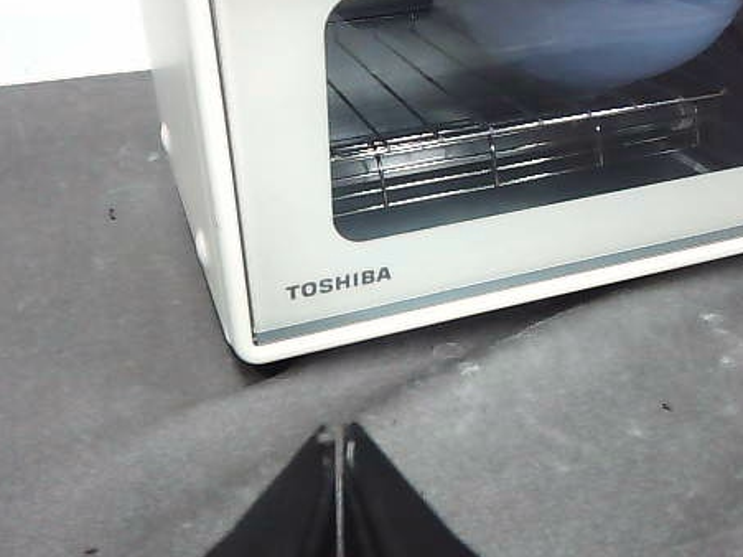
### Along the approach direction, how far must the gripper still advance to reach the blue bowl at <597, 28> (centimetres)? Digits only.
21.6

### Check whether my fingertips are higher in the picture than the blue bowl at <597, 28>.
no

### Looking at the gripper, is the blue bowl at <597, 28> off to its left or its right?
right

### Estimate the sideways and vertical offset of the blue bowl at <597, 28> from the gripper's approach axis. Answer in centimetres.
10.3 to the right and 5.5 up

